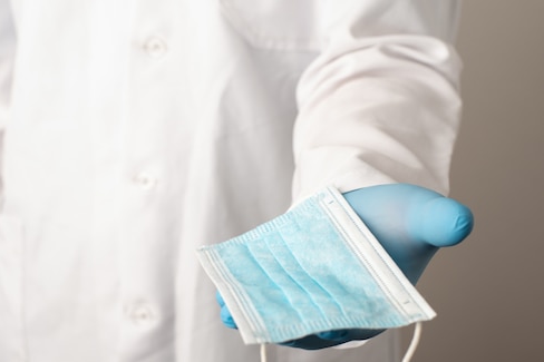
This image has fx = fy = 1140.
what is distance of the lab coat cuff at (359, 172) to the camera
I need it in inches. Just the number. 27.6
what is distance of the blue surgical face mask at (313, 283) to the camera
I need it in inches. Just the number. 26.3
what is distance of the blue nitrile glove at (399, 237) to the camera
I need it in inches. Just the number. 26.3
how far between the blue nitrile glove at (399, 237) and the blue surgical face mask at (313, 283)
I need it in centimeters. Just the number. 5.7
